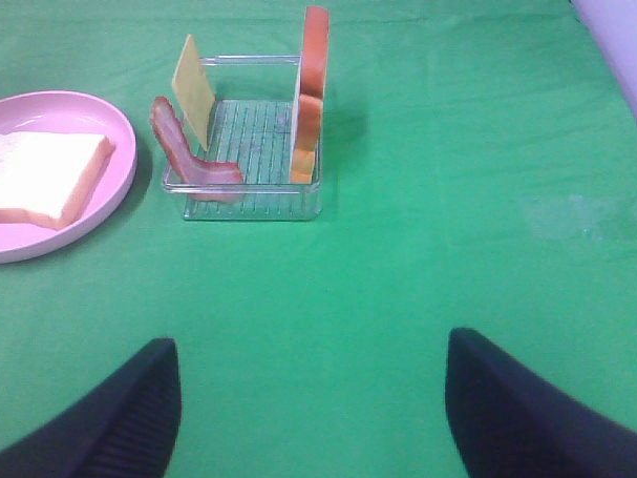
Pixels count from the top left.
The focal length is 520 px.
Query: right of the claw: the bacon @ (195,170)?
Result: No
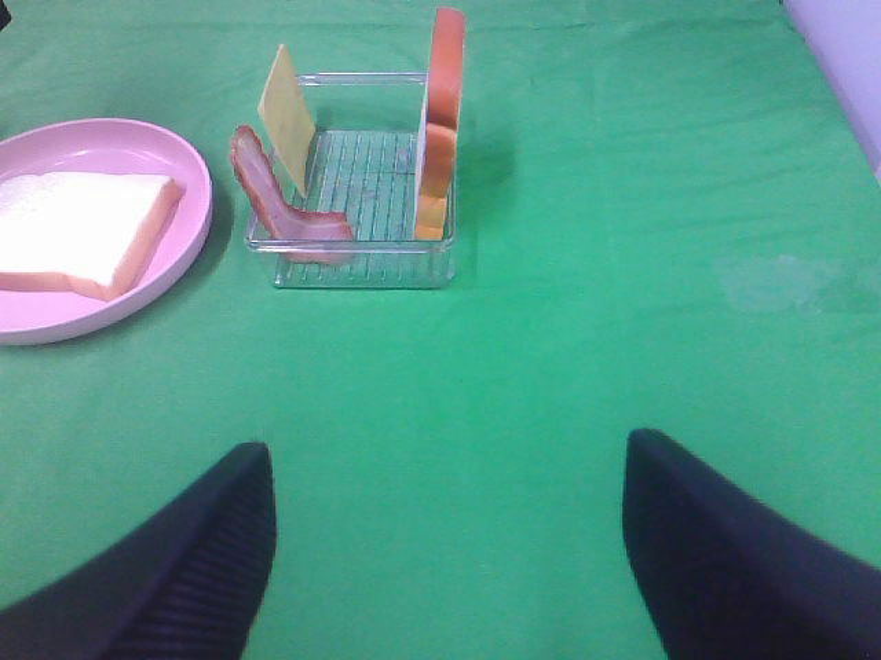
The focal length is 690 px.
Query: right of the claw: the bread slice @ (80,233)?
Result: No
